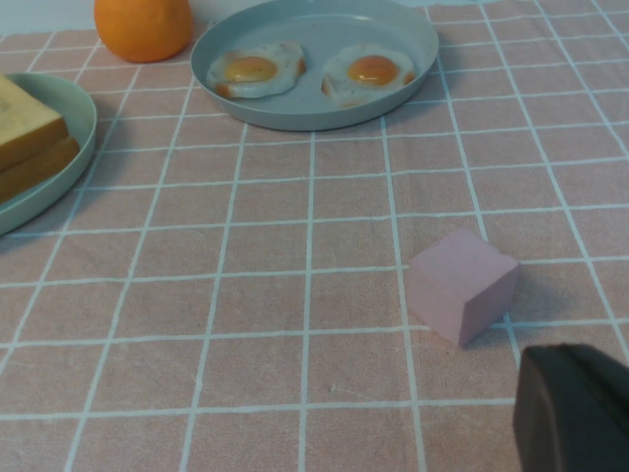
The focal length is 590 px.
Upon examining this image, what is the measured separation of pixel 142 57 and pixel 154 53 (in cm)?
1.1

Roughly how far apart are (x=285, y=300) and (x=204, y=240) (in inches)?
2.69

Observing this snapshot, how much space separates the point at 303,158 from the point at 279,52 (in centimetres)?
13.1

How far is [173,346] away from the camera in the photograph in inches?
11.33

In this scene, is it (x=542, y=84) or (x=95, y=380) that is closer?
(x=95, y=380)

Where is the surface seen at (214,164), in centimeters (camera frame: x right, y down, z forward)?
(-6.6, -4.7, 39.3)

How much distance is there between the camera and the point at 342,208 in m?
0.351

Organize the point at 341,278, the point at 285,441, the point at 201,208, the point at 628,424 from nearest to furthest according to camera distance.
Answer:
the point at 628,424, the point at 285,441, the point at 341,278, the point at 201,208

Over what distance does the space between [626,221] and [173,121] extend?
30.4 cm

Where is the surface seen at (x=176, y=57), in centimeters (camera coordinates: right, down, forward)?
(-11.6, -15.0, 50.7)

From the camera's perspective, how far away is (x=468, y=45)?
18.96 inches

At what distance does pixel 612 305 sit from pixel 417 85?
20.7cm

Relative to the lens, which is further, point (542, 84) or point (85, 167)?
point (542, 84)

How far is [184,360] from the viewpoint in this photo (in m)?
0.281

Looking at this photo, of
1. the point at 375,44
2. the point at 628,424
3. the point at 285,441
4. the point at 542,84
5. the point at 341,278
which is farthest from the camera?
the point at 375,44

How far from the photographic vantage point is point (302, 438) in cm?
24.7

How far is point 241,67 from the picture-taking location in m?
0.461

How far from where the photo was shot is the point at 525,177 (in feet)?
1.175

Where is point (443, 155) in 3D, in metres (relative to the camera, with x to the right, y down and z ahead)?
(0.082, -0.052, 0.380)

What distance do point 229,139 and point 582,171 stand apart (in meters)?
0.229

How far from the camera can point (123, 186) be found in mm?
384

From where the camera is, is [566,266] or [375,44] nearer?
[566,266]

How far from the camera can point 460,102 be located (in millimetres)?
422
